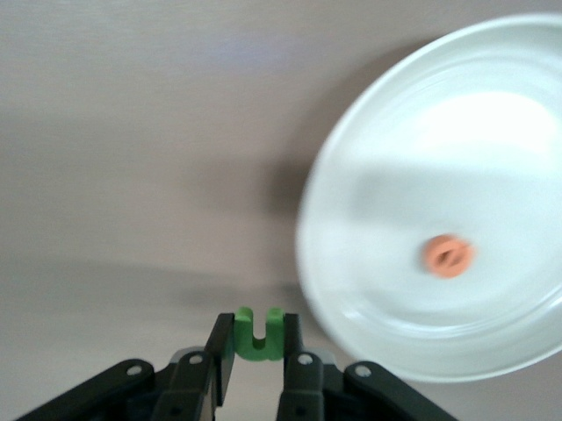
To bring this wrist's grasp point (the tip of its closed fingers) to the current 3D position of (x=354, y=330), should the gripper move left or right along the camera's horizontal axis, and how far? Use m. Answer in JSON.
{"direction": "right", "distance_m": 0.054}

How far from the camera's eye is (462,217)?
19.4 cm

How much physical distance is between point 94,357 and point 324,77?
0.22 meters

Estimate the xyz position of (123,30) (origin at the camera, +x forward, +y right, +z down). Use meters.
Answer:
(0.159, -0.075, -0.086)

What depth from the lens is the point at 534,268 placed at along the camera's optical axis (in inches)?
8.15

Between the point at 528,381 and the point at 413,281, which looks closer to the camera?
the point at 413,281

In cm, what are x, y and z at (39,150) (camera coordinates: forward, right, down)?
(17.5, -12.6, -3.2)

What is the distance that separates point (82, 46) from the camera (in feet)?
0.53

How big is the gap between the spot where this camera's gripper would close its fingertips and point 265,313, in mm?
50

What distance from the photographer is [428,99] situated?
0.17 meters

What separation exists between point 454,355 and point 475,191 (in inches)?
4.21

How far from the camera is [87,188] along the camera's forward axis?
182mm

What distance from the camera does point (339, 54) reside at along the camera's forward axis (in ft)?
0.55

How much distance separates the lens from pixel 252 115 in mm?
174

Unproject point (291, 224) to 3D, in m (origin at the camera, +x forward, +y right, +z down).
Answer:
(0.194, 0.005, 0.007)

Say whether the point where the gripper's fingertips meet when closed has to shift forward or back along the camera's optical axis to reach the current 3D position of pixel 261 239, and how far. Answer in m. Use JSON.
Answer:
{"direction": "forward", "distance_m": 0.033}

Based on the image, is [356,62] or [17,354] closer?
[356,62]

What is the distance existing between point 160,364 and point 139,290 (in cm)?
5.7

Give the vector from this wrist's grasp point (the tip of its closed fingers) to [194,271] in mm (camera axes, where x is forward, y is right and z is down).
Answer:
(38, -42, -24)

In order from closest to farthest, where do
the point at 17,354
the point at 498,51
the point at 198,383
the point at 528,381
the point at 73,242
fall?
1. the point at 198,383
2. the point at 498,51
3. the point at 73,242
4. the point at 17,354
5. the point at 528,381

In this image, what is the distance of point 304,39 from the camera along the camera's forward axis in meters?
0.16

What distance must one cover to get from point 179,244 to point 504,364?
21.2cm

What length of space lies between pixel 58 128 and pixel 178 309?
12.1 centimetres

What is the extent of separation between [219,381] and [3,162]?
0.16 metres

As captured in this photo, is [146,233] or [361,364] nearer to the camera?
[361,364]

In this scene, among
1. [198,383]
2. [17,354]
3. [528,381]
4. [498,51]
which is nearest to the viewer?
[198,383]

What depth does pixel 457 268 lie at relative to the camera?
0.653 ft
